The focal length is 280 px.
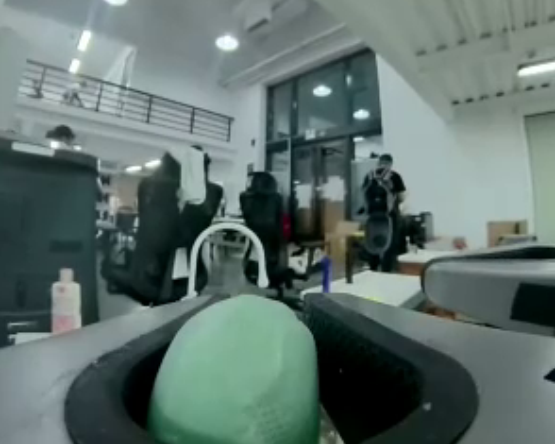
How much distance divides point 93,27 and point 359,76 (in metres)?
5.97

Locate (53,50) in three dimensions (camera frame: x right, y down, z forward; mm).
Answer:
(-4648, -3316, 4198)

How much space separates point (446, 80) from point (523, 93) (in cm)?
156.4

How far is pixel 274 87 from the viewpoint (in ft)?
22.42

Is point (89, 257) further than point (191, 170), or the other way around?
point (191, 170)

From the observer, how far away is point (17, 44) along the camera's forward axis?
1.23 metres

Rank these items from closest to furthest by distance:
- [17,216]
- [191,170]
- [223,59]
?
[17,216] < [191,170] < [223,59]

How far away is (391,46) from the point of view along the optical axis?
86.92 inches

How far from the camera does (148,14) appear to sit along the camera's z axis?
14.877ft

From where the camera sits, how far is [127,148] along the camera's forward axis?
5.54 metres

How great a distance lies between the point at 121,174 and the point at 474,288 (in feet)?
20.63

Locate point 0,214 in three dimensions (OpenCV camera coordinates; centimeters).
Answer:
(-82.9, 2.2, 66.4)

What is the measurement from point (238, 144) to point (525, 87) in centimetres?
615.2

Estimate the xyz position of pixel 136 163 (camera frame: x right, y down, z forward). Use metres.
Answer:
(-3.063, -1.187, 5.720)

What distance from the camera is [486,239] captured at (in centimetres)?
405.1

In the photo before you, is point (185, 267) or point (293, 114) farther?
point (293, 114)

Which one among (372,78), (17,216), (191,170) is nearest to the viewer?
(17,216)

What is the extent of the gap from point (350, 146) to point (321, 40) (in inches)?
93.90

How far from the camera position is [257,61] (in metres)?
6.07

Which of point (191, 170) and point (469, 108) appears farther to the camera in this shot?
point (469, 108)

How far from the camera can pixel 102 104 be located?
16.900ft

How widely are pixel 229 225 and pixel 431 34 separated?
2.90m

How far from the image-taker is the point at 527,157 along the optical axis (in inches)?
139.75
